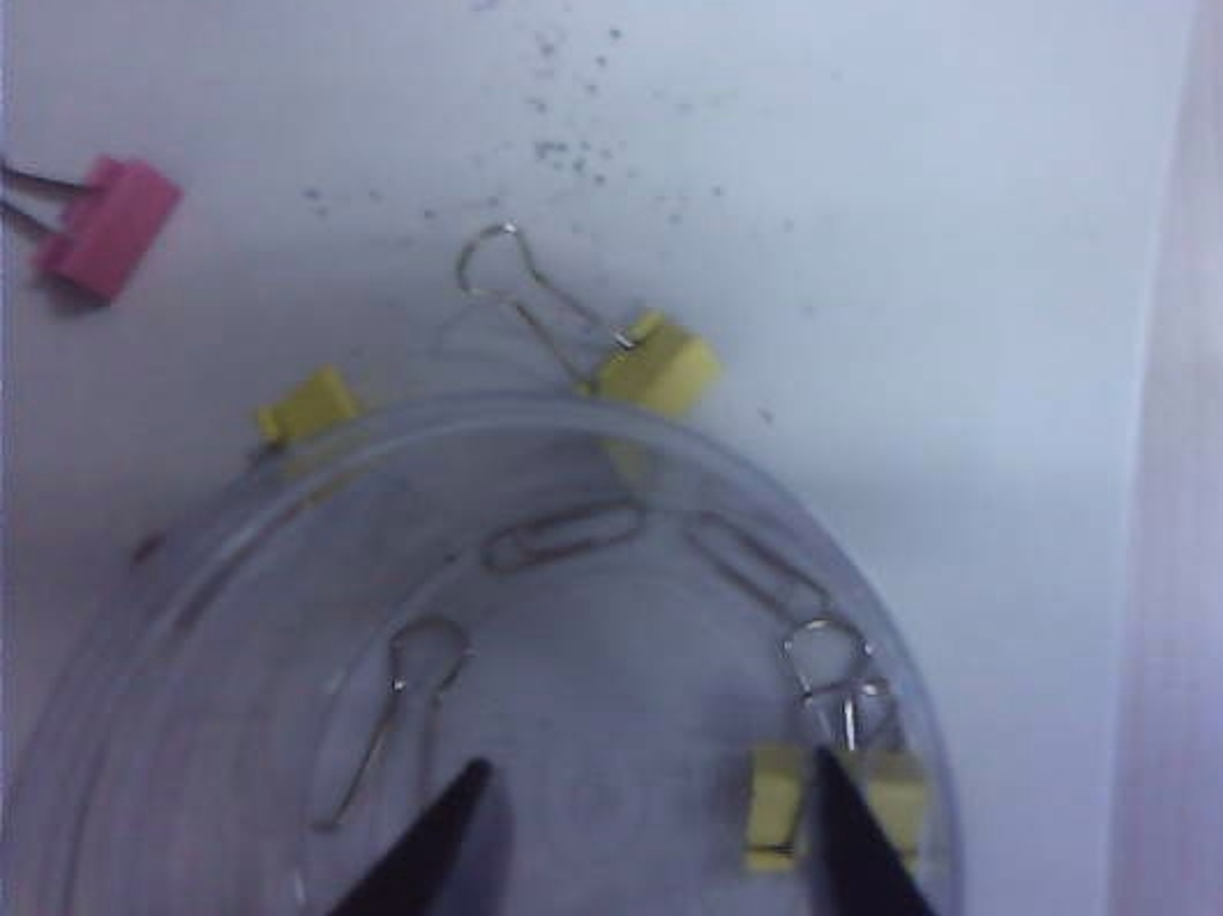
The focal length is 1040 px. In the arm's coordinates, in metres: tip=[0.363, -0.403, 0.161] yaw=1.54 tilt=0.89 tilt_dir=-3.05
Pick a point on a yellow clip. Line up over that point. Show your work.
Yellow clip: pixel (319, 402)
Going straight down, the gripper lands at: (759, 783)
Gap right in the picture ≈ -0.076 m
Gap up in the picture ≈ 0.060 m
Picture right, in the arm's axes = (cos(yaw), sin(yaw)) = (cos(1.54), sin(1.54)) = (0.031, 1.000)
Picture up, in the arm's axes = (-sin(yaw), cos(yaw)) = (-1.000, 0.031)
Move = gap right · picture right + gap up · picture up = -0.076 · (0.031, 1.000) + 0.060 · (-1.000, 0.031) = (-0.062, -0.074) m
Target = tip + move = (0.363, -0.403) + (-0.062, -0.074) = (0.301, -0.477) m
Length of the move = √((-0.062)² + (-0.074)²) = 0.097 m
Lined up before the move (within 0.02 m)? 0.097 ≥ 0.02, so no
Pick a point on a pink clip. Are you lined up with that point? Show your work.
Pink clip: pixel (109, 224)
Going straight down, the gripper lands at: (759, 783)
Gap right in the picture ≈ -0.123 m
Gap up in the picture ≈ 0.094 m
Picture right, in the arm's axes = (cos(yaw), sin(yaw)) = (cos(1.54), sin(1.54)) = (0.031, 1.000)
Picture up, in the arm's axes = (-sin(yaw), cos(yaw)) = (-1.000, 0.031)
Move = gap right · picture right + gap up · picture up = -0.123 · (0.031, 1.000) + 0.094 · (-1.000, 0.031) = (-0.098, -0.120) m
Target = tip + move = (0.363, -0.403) + (-0.098, -0.120) = (0.265, -0.523) m
Length of the move = √((-0.098)² + (-0.120)²) = 0.155 m
Lined up (within 0.02 m)? 0.155 ≥ 0.02, so no
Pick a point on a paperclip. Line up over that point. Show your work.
Paperclip: pixel (561, 536)
Going straight down, the gripper lands at: (759, 783)
Gap right in the picture ≈ -0.035 m
Gap up in the picture ≈ 0.039 m
Picture right, in the arm's axes = (cos(yaw), sin(yaw)) = (cos(1.54), sin(1.54)) = (0.031, 1.000)
Picture up, in the arm's axes = (-sin(yaw), cos(yaw)) = (-1.000, 0.031)
Move = gap right · picture right + gap up · picture up = -0.035 · (0.031, 1.000) + 0.039 · (-1.000, 0.031) = (-0.040, -0.034) m
Target = tip + move = (0.363, -0.403) + (-0.040, -0.034) = (0.323, -0.437) m
Length of the move = √((-0.040)² + (-0.034)²) = 0.052 m
Lined up before the move (within 0.02 m)? 0.052 ≥ 0.02, so no
